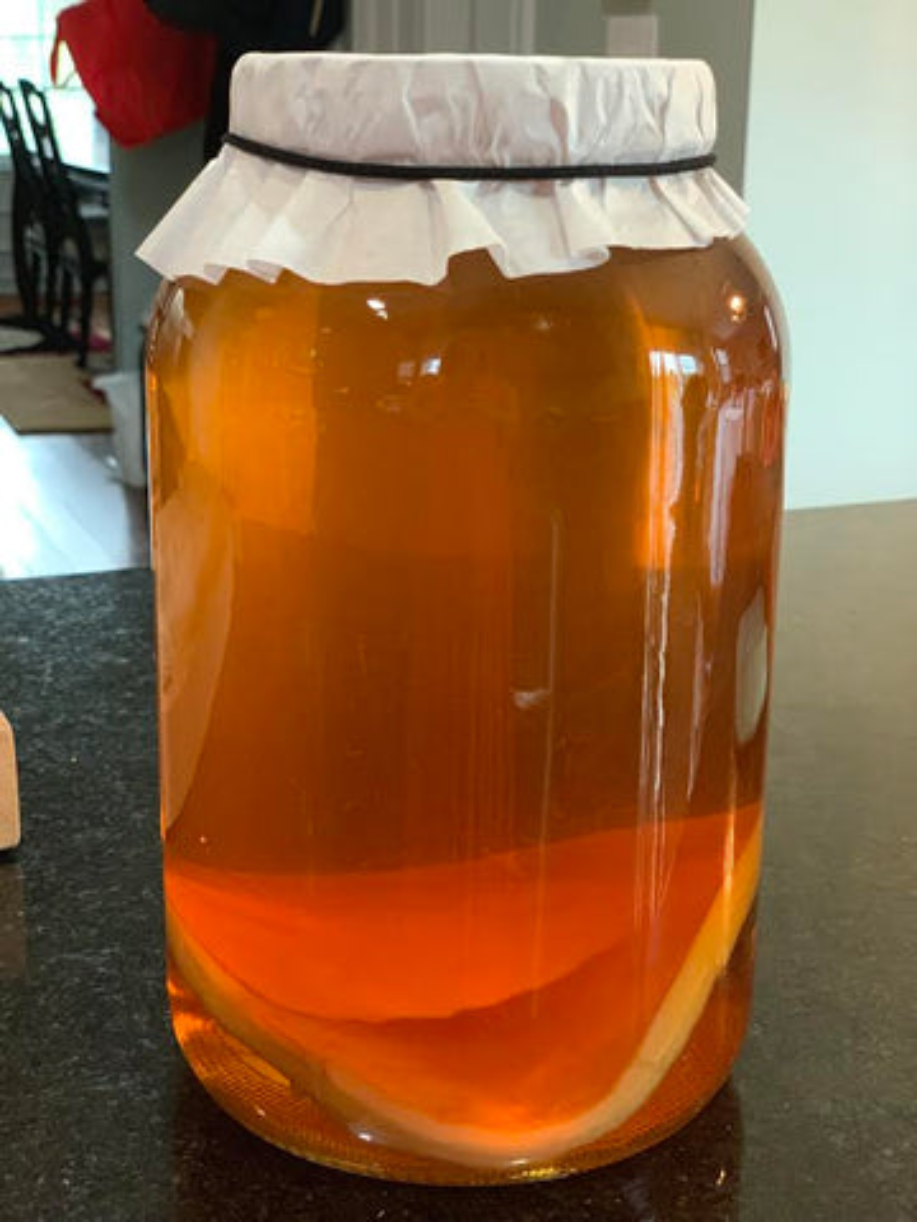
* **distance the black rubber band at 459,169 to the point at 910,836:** 35 centimeters
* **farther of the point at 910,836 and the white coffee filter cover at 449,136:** the point at 910,836
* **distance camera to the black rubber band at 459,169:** 62 centimeters
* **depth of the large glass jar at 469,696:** 65 centimeters
